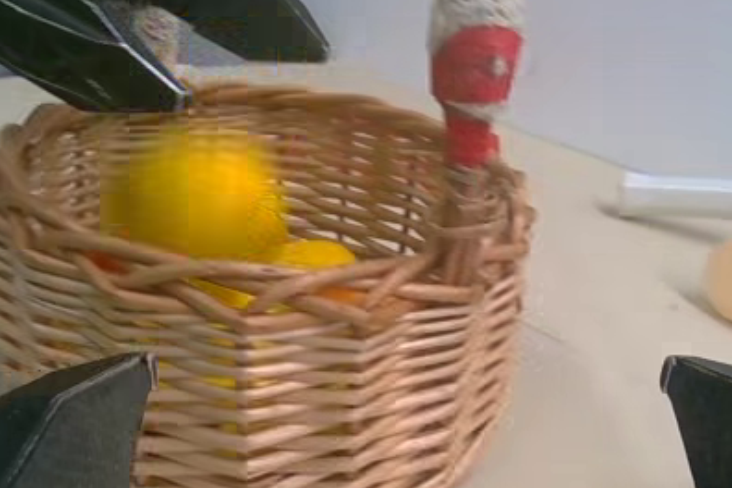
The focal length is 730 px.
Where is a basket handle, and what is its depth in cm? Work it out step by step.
Location: (474, 45)
Edge pixels: (433, 91), (509, 91)
Size in pixels = 509 − 433 = 76 px
Actual size ≈ 1.8 cm
Depth = focal length × actual size / size in pixels = 730 × 1.8 / 76 = 17.3 cm
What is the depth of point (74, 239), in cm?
18.0
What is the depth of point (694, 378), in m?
0.094
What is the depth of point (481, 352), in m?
0.220
